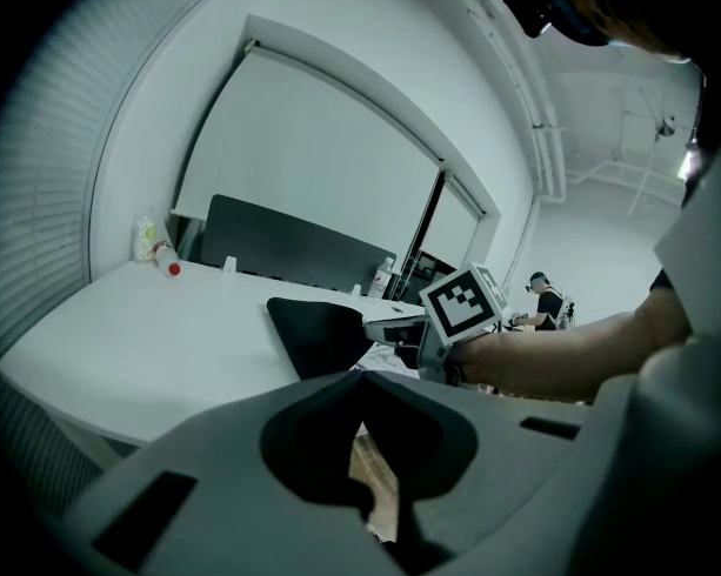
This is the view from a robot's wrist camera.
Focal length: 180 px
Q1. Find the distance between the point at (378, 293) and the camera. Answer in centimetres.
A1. 80.5 centimeters

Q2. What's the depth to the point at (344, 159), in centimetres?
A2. 73.3 centimeters

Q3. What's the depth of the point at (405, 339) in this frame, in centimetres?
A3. 21.8 centimeters

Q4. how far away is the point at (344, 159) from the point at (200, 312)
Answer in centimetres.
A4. 83.3 centimeters

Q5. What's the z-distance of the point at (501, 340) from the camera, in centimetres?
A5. 16.2 centimeters

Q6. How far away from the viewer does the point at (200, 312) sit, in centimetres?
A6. 31.3 centimeters

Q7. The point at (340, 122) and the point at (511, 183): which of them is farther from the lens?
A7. The point at (511, 183)

